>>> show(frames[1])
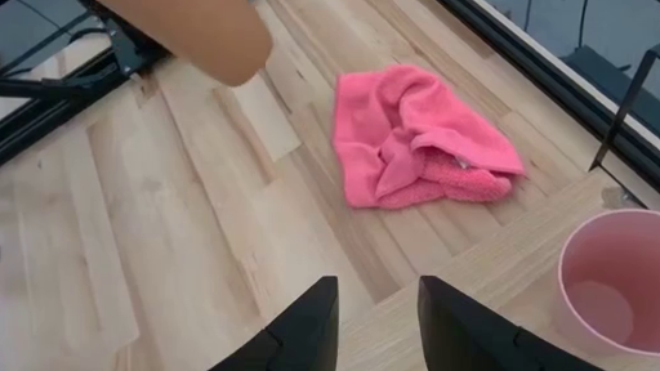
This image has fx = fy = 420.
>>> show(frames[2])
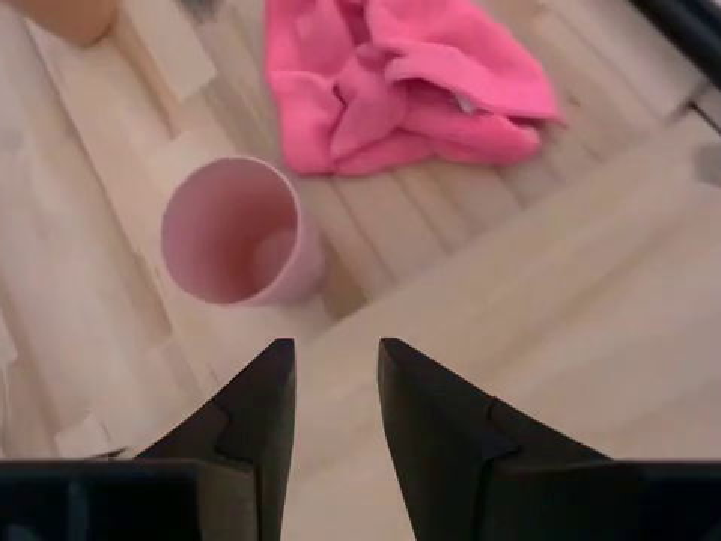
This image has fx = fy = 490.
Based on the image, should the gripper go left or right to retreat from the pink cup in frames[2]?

Right.

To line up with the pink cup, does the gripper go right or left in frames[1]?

Right.

